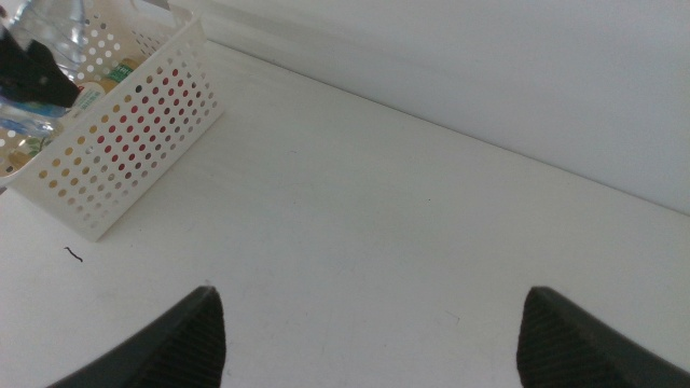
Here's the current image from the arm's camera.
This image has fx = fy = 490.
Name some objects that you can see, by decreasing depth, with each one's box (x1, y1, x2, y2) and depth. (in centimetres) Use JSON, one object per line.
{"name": "bottle with green label", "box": [8, 58, 139, 171], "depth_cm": 61.5}
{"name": "white perforated plastic basket", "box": [11, 0, 222, 240], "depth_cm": 50.1}

